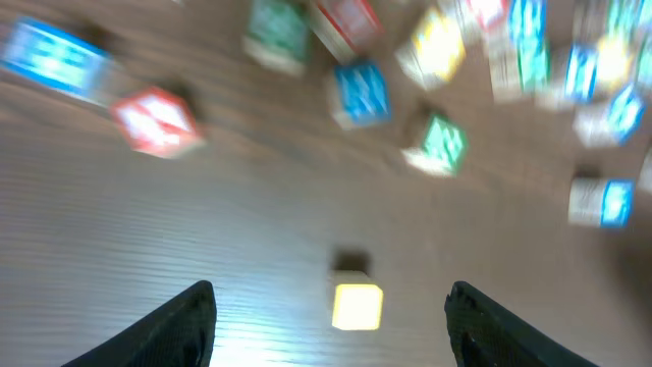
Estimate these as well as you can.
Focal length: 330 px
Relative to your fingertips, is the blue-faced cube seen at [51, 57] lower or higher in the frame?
higher
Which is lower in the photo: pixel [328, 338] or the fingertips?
pixel [328, 338]
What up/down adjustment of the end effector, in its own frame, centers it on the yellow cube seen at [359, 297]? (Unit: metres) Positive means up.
-0.095
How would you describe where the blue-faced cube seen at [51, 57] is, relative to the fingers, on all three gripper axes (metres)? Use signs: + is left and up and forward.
+0.149, +0.056, +0.117
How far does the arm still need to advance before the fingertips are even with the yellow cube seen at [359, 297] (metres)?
0.097
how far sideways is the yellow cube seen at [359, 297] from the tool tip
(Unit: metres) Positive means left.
-0.021
